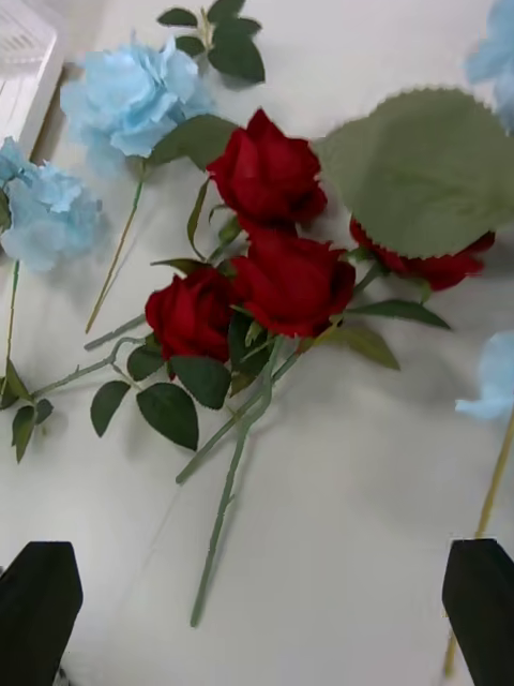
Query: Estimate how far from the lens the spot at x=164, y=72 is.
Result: The camera is 33.8 cm from the spot at x=164, y=72.
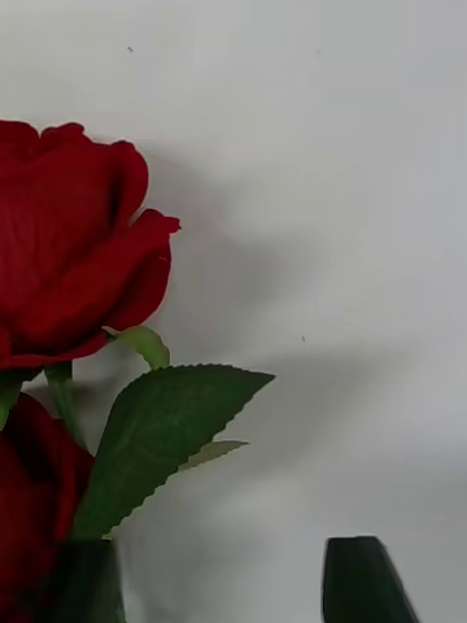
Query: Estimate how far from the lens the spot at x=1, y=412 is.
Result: The camera is 12.9 cm from the spot at x=1, y=412.
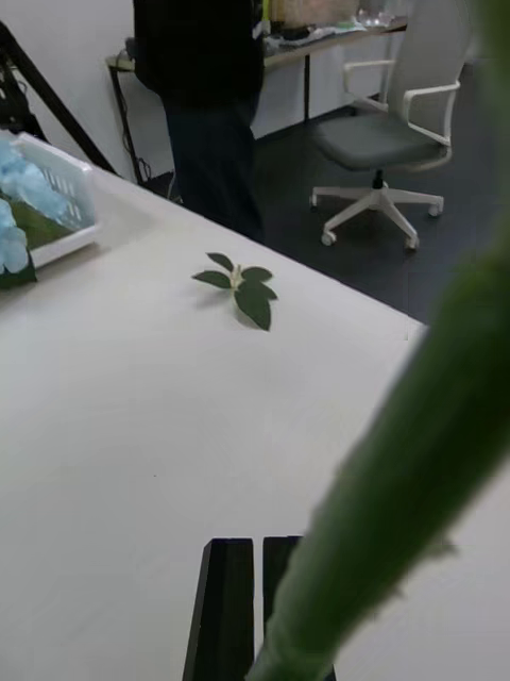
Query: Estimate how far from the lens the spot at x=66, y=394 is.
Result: The camera is 45.1 cm from the spot at x=66, y=394.
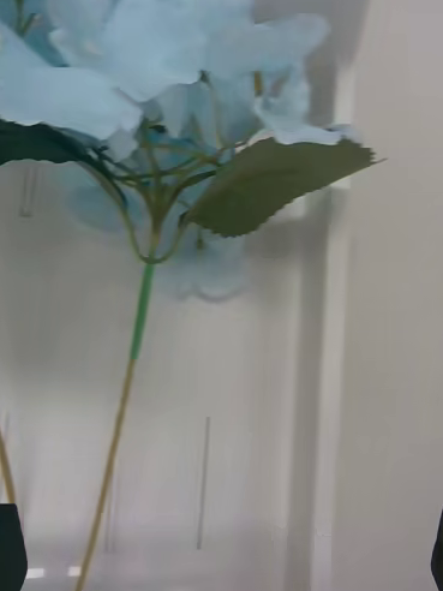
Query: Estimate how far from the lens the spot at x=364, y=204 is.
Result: The camera is 31.5 cm from the spot at x=364, y=204.
